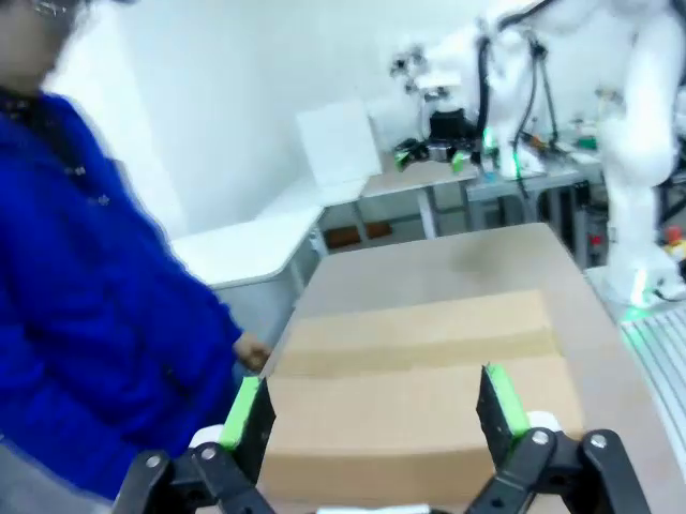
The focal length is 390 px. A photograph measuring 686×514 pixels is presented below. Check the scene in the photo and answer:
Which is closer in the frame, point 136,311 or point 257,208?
point 136,311

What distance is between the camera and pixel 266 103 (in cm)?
296.7

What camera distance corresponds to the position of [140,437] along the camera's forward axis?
1.398 ft

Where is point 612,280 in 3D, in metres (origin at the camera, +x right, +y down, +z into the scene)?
(0.597, 0.038, 0.718)

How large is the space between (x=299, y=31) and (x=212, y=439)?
332.9 cm

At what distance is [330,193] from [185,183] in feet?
2.575

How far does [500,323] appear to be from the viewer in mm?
441

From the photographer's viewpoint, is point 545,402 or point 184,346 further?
point 184,346

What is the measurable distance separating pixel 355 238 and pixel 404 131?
1.035m

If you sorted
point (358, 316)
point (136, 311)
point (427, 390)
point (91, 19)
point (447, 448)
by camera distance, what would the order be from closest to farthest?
1. point (447, 448)
2. point (427, 390)
3. point (136, 311)
4. point (358, 316)
5. point (91, 19)

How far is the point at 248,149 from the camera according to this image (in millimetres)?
2594

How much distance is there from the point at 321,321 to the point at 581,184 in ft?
5.265

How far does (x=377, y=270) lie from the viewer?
0.892 meters

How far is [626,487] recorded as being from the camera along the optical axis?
2.43 inches

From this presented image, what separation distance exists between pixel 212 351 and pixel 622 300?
826 millimetres

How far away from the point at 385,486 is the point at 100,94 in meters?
2.125

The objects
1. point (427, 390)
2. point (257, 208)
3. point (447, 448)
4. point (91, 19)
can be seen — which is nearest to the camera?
point (447, 448)

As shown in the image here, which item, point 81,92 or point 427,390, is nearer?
point 427,390

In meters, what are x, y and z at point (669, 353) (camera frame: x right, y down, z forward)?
(0.622, 0.174, 0.538)

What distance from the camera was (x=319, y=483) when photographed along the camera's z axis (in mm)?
364

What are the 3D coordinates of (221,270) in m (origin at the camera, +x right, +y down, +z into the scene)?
(-0.391, 0.024, 1.208)

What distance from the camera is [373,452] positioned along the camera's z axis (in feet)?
1.071

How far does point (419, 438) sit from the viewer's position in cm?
32.4
